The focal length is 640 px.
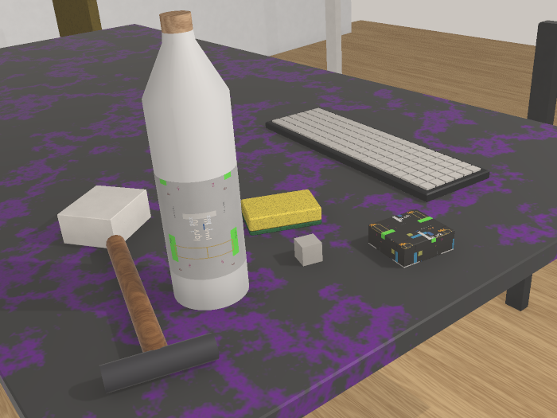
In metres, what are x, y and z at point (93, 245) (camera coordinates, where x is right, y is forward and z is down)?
(-0.248, 0.856, 0.049)

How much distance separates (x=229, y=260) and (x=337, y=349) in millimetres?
151

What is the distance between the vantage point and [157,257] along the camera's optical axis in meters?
0.820

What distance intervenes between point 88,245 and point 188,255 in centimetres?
24.1

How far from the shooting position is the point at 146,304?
0.684 metres

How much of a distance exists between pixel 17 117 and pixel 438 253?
1.036m

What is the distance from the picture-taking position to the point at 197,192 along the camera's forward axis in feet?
2.115

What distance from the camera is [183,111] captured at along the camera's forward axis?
0.607m

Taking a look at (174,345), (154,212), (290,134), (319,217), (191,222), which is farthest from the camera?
(290,134)

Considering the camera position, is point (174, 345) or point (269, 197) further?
point (269, 197)

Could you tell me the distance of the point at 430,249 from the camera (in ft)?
2.526

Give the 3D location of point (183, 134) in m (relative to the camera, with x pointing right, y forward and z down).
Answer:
(-0.092, 0.617, -0.072)

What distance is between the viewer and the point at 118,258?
77.6 cm

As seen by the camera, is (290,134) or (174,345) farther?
(290,134)

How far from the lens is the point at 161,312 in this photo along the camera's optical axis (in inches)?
27.95

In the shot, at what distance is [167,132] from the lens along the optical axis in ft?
2.032

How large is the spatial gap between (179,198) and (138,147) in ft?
1.891
